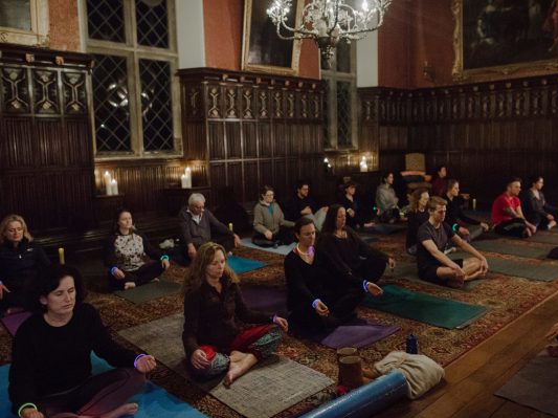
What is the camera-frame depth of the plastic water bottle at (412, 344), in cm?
369.1
